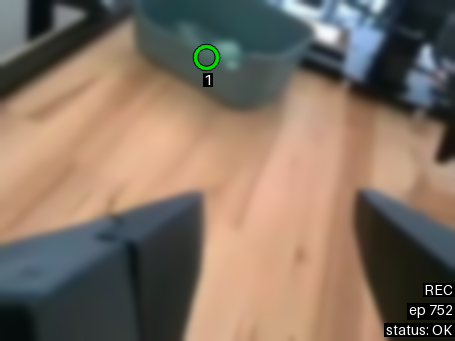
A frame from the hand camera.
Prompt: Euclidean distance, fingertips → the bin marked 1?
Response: Approximately 38.0cm.

